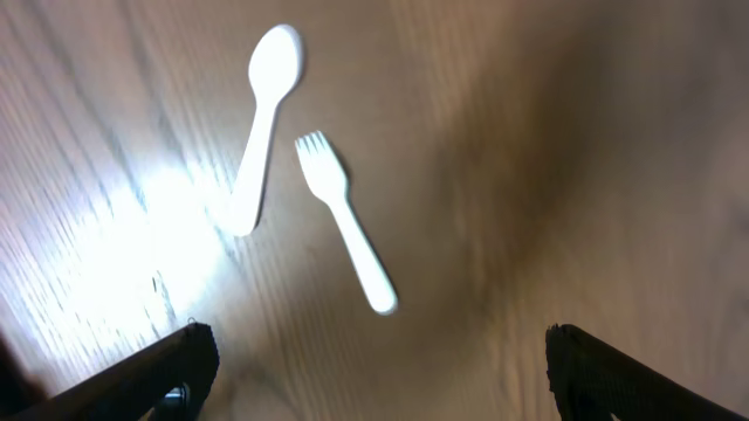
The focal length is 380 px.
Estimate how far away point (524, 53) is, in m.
0.29
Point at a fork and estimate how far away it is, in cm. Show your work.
Location: (323, 171)
Edge pixels: (307, 134), (384, 314)
Size in pixels = sqrt((384 - 307)^2 + (314 - 134)^2) = 196 px
Physical size: about 16.1 cm
Depth = focal length * physical size / size in pixels = 380 * 16.1 / 196 = 31.2 cm
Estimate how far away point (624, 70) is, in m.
0.30
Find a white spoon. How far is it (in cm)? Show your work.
Location: (276, 62)
Edge pixels: (228, 226), (287, 26)
Size in pixels = sqrt((287 - 228)^2 + (226 - 26)^2) = 209 px
Physical size: about 15.8 cm
Depth = focal length * physical size / size in pixels = 380 * 15.8 / 209 = 28.7 cm
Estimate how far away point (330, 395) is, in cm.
34.1
